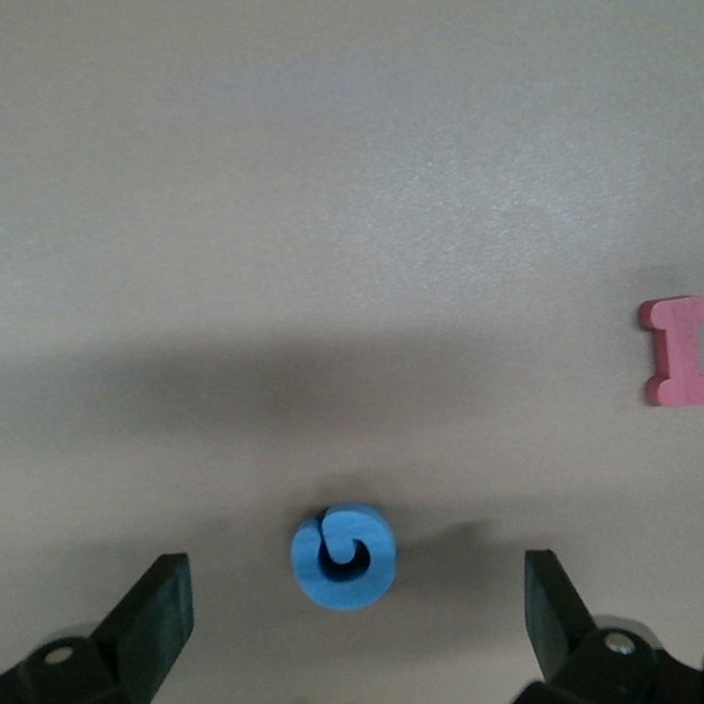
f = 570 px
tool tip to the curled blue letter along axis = 6 mm.
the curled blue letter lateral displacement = Left by 5 mm.
